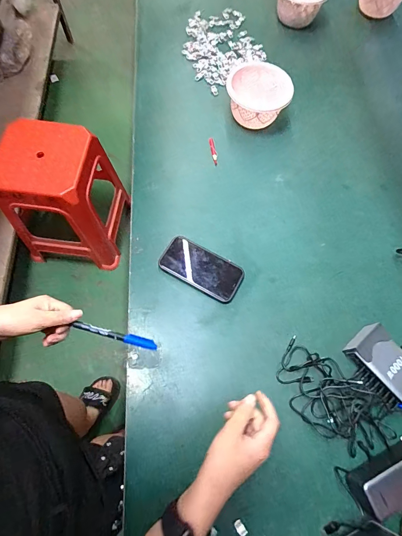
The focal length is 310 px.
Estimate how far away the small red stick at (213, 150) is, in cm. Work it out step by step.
Opposite edges: (210, 138), (216, 165)
Real size across the line of sight ≈ 6.7 cm
Apparent size = √((216 - 210)² + (165 - 138)²) = 28 px
Distance from the camera = focal length × real size / apparent size = 310 × 6.7 / 28 = 74.2 cm
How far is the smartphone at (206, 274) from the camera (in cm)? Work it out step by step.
Opposite edges: (165, 249), (238, 290)
Real size across the line of sight ≈ 16.4 cm
Apparent size = √((238 - 165)² + (290 - 249)²) = 84 px
Distance from the camera = focal length × real size / apparent size = 310 × 16.4 / 84 = 60.5 cm
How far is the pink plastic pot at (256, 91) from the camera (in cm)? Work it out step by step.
Opposite edges: (260, 61), (260, 129)
Real size across the line of sight ≈ 16.0 cm
Apparent size = 129 - 61 = 68 px
Distance from the camera = focal length × real size / apparent size = 310 × 16.0 / 68 = 72.9 cm
